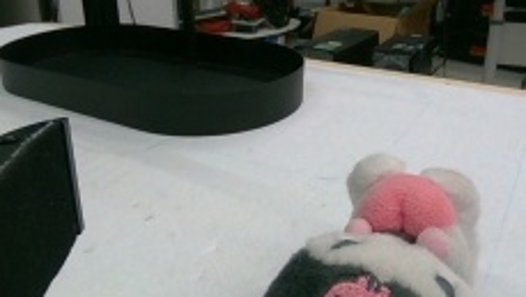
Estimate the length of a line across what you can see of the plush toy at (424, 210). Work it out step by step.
Real span ≈ 4.5 cm
Opposite edges: (347, 178), (475, 231)
Span in the image = √((475 - 347)² + (231 - 178)²) = 139 px
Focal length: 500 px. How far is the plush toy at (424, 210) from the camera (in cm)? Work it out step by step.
Depth = focal length × real span / span in the image = 500 × 4.5 / 139 = 16.2 cm
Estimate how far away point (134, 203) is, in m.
0.257
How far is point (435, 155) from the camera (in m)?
0.299
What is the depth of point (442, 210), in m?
0.153
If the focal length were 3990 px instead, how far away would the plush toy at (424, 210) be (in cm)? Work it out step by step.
Depth = focal length × real span / span in the image = 3990 × 4.5 / 139 = 129.2 cm
